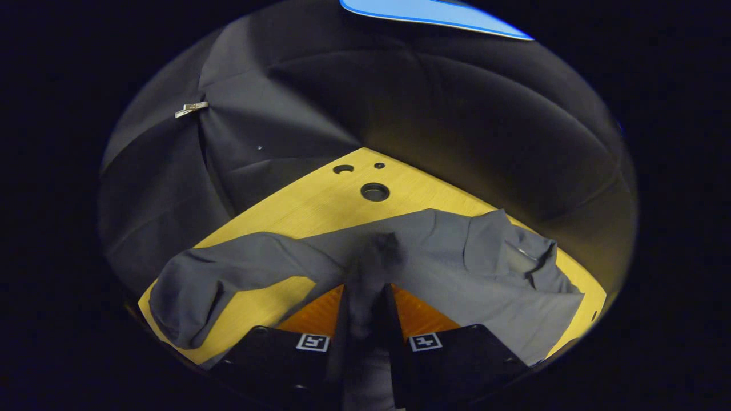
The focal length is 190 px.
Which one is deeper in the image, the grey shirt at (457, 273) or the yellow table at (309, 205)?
The yellow table
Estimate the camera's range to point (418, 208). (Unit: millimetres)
Approximately 307 mm
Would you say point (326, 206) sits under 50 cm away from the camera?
Yes
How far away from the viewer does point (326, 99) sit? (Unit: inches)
Approximately 12.8 in
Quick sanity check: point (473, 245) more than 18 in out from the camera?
No
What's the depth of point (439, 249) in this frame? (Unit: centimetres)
Approximately 23.6 cm
